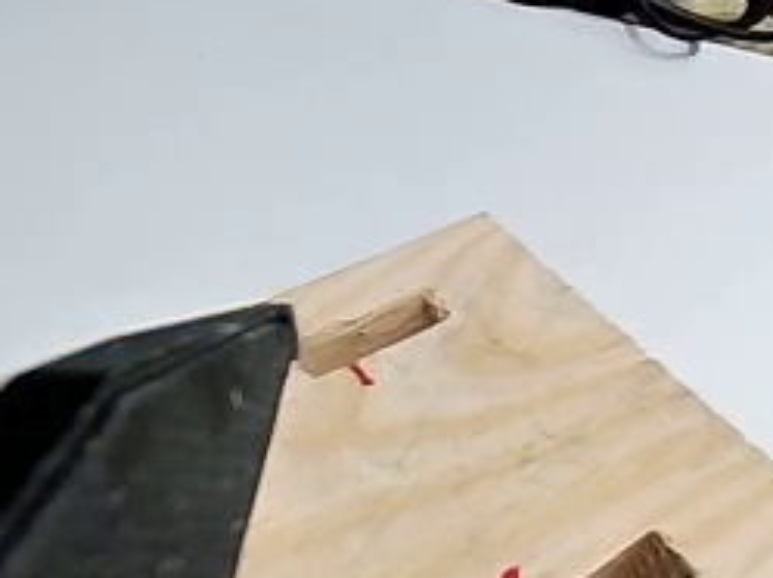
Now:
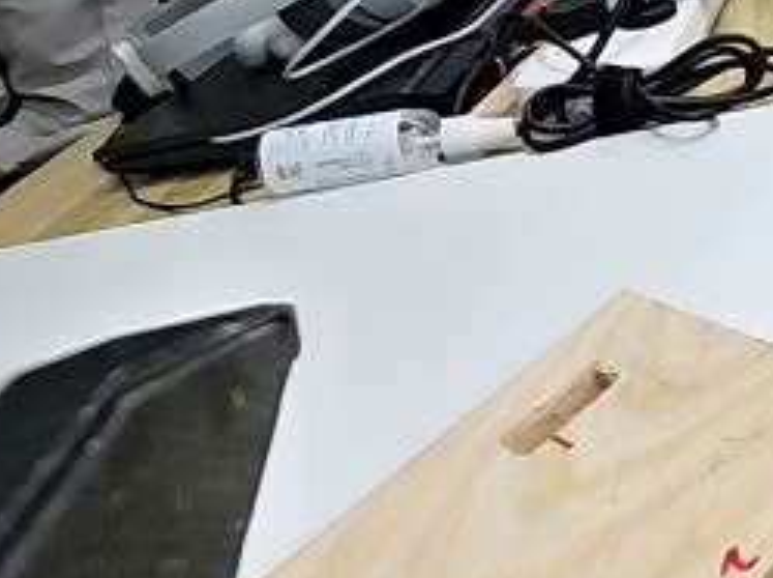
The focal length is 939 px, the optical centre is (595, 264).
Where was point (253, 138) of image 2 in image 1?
out of view
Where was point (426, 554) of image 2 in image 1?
hidden
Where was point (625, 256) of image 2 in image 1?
[543, 153]
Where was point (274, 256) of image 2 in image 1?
out of view
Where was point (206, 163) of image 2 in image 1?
out of view
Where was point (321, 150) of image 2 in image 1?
out of view
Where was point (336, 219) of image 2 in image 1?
out of view
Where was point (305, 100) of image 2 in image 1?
out of view
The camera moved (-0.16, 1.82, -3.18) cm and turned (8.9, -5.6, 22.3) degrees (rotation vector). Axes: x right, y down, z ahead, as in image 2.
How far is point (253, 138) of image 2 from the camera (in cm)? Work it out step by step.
Same point in image 1: out of view, so can't triangulate
Depth ≈ 59.0 cm
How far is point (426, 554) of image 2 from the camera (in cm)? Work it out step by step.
Same point in image 1: hidden, so can't triangulate
Depth ≈ 22.9 cm
